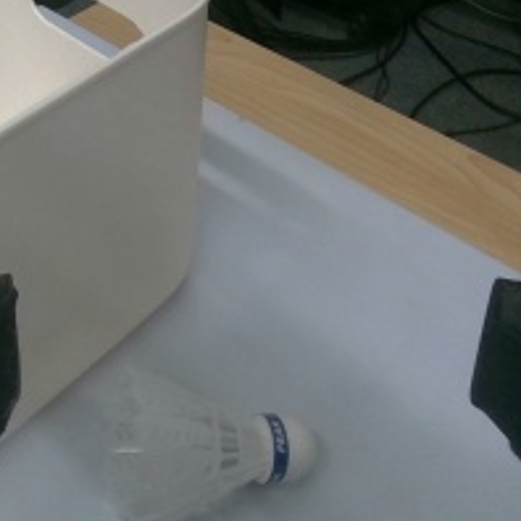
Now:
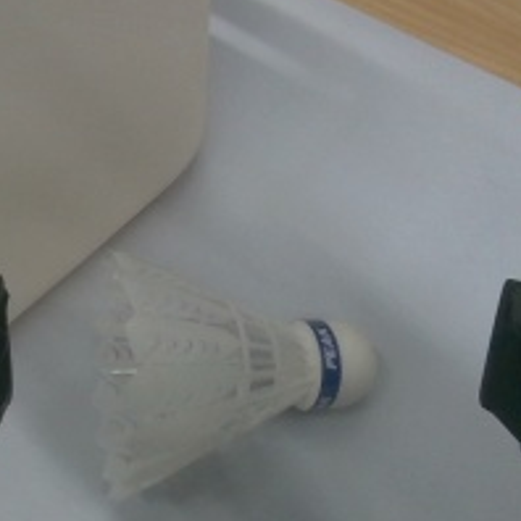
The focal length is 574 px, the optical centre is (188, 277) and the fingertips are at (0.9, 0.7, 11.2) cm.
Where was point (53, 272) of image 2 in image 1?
[70, 372]
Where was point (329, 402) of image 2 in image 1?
[280, 478]
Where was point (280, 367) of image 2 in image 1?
[242, 450]
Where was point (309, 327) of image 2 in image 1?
[265, 420]
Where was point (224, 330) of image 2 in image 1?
[203, 422]
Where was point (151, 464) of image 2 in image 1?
out of view
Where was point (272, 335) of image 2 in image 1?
[237, 426]
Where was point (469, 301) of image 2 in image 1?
[393, 396]
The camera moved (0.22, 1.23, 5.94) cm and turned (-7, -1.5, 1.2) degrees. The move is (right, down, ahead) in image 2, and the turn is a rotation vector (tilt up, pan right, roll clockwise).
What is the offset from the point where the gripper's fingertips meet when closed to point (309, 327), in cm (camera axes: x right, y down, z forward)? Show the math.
Match in image 1: (265, 420)
Lens distortion: small
Without the rotation = (265, 420) rotated by (7, 1.5, -1.2) degrees = (281, 346)
Disparity in x = 281 − 309 = -28 px
Pixels from centre = 281 − 188 = 93 px
Depth = (focal length × move right − pixels from centre × move ahead) / disparity = (574 × 0.22 − 93 × 5.94) / (-28) = (126.28 − 552.42) / (-28) = -426.14 / (-28) = 15.2 cm
Right of the camera = (x − centre x) × depth / focal length = (309 − 188) × 15.2 / 574 = 3.2 cm
Down from the camera = (y − centre y) × depth / focal length = (327 − 277) × 15.2 / 574 = 1.3 cm
From the fingertips = (right, down, depth) − fingertips = (3.2, 1.3, 15.2) − (0.9, 0.7, 11.2) = (2.3, 0.6, 4.0) cm
Between the fingers? no
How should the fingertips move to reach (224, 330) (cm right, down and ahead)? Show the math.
Match in image 1: (203, 422)
Lens distortion: small
Without the rotation = (203, 422) rotated by (7, 1.5, -1.2) degrees = (220, 349)
Disparity in y = 349 − 330 = 19 px
Pixels from centre = 349 − 277 = 72 px
Depth = (focal length × move down − pixels from centre × move ahead) / disparity = (574 × 1.23 − 72 × 5.94) / 19 = (706.02 − 427.68) / 19 = 278.34 / 19 = 14.6 cm
Right of the camera = (x − centre x) × depth / focal length = (224 − 188) × 14.6 / 574 = 0.9 cm
Down from the camera = (y − centre y) × depth / focal length = (330 − 277) × 14.6 / 574 = 1.3 cm
From the fingertips = (right, down, depth) − fingertips = (0.9, 1.3, 14.6) − (0.9, 0.7, 11.2) = (0.0, 0.6, 3.4) cm
Between the fingers? no
